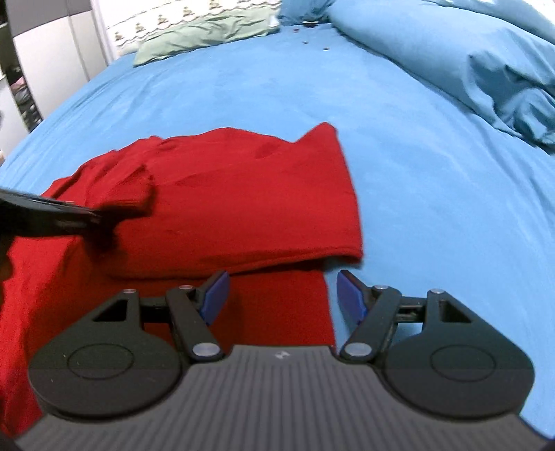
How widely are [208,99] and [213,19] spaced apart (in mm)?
754

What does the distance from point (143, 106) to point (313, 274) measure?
539 mm

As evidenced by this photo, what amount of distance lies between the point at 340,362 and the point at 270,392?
0.061ft

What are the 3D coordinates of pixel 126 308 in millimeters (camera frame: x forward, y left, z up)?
(78, 57, -32)

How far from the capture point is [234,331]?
5.54 inches

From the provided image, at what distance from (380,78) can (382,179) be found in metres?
0.308

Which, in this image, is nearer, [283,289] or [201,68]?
[283,289]

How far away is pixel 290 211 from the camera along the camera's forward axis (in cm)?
18.6

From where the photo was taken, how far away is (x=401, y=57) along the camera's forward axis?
17.91 inches

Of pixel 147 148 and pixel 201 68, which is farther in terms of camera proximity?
pixel 201 68

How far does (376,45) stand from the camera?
1.789 feet

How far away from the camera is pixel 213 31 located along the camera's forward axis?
817 mm

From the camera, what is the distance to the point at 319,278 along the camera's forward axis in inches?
6.34

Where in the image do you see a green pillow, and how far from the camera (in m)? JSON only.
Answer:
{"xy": [208, 35], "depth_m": 0.819}

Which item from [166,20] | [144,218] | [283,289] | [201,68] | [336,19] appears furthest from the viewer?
[166,20]

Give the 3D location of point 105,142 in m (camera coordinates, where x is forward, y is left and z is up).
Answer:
(0.386, 0.329, 0.147)

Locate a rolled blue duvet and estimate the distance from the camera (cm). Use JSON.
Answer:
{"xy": [468, 59], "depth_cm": 27.8}

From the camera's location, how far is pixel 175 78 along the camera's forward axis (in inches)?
23.33

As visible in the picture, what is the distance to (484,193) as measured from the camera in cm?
21.4
